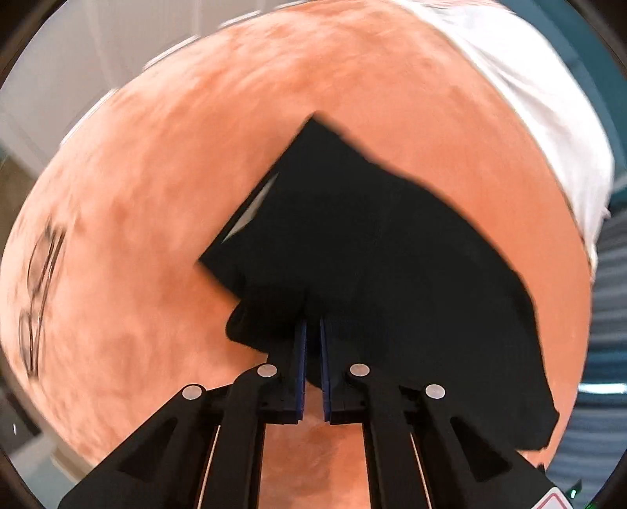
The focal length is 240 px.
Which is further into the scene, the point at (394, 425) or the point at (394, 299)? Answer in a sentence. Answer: The point at (394, 299) is the more distant one.
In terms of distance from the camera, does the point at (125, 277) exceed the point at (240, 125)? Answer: no
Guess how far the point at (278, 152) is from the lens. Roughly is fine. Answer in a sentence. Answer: It's 164 mm away.
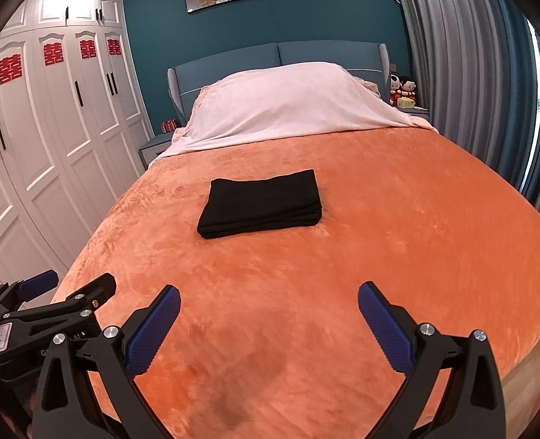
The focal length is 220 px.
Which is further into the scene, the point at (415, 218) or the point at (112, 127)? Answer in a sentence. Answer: The point at (112, 127) is the more distant one.
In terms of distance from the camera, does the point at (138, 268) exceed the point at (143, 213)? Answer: no
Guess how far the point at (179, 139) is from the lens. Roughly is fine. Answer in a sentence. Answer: It's 1350 mm away.
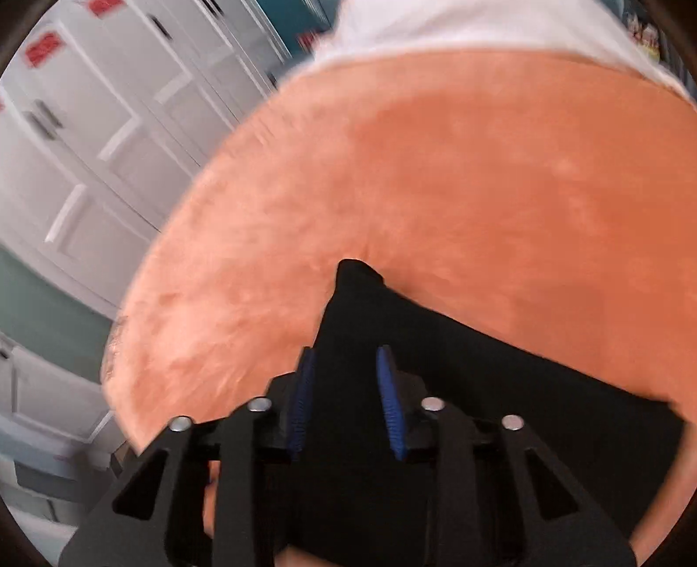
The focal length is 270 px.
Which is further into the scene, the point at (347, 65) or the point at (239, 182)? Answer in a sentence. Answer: The point at (347, 65) is the more distant one.
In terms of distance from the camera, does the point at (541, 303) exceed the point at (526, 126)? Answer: no
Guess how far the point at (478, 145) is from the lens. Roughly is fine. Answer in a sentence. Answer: It's 315 mm away.
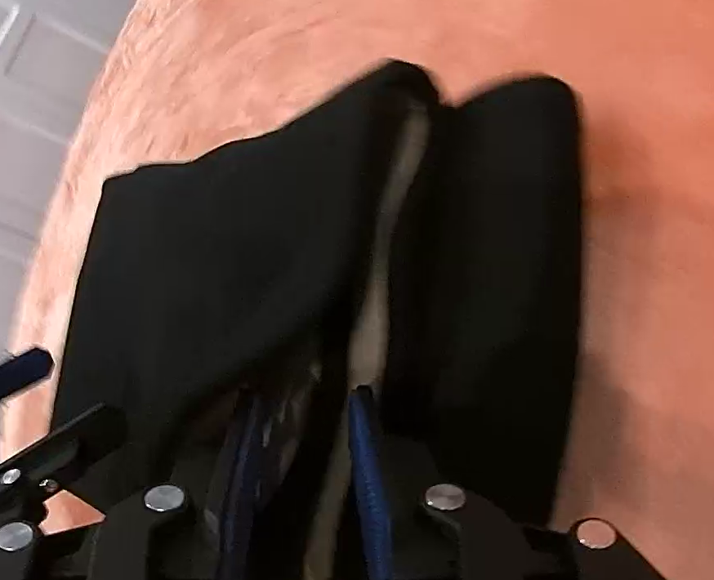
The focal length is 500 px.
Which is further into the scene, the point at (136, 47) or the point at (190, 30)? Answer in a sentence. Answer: The point at (136, 47) is the more distant one.
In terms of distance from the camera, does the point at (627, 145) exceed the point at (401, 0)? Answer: no
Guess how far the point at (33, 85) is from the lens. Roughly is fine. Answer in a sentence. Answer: It's 1212 mm away.
